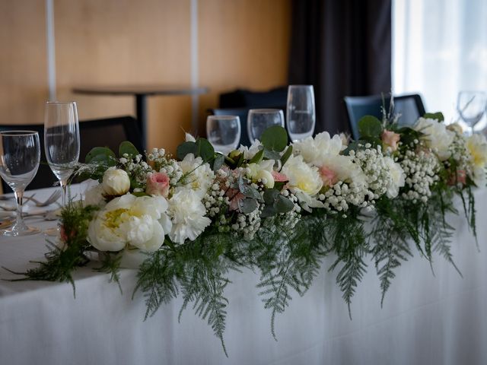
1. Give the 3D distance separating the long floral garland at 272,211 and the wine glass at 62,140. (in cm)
It comes to 46.9 centimetres.
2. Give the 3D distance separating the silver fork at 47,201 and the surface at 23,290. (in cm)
It comes to 76.7 centimetres.
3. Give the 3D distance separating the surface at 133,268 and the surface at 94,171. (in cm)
It comes to 20.1 centimetres.
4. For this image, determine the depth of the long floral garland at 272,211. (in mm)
Approximately 2040 millimetres.
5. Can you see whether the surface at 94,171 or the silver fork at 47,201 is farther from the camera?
I'd go with the silver fork at 47,201.
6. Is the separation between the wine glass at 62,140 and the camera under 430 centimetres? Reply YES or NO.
YES
